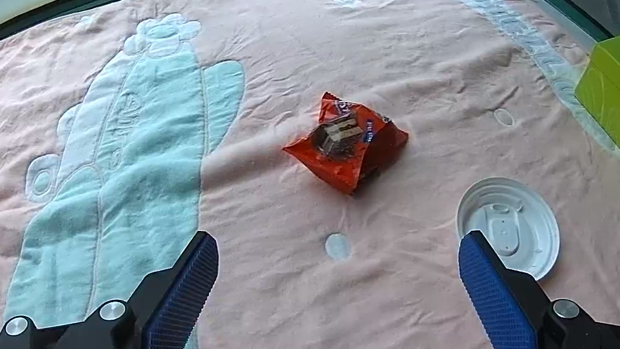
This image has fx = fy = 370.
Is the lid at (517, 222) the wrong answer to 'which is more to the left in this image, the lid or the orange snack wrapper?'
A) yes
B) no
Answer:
A
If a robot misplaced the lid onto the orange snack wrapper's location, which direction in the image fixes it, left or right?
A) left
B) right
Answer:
B
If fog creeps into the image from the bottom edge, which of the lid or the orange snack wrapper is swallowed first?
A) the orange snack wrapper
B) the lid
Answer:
B
